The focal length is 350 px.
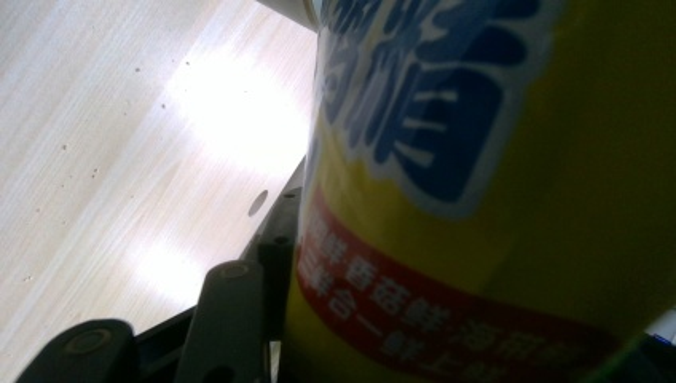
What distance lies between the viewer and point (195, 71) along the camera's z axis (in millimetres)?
231

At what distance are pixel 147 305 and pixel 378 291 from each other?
0.349 meters

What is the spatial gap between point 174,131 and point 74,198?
73 mm

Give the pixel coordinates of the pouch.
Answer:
(495, 200)

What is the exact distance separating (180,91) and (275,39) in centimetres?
9.8

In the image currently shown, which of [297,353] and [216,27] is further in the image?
[216,27]

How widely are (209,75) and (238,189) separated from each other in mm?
149

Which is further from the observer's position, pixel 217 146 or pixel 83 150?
pixel 217 146

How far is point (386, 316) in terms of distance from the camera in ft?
0.185

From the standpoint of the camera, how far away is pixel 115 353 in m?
0.059

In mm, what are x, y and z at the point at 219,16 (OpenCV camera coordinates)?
(-77, -114, 226)

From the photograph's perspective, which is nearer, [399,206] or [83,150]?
[399,206]

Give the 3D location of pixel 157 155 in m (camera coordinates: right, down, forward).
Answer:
(-0.126, -0.025, 0.241)

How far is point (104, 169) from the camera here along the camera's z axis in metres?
0.212

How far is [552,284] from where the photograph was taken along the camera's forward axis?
1.89 inches

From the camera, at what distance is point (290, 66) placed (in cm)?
32.5

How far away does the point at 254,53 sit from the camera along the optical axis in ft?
0.895

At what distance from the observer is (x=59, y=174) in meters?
0.191
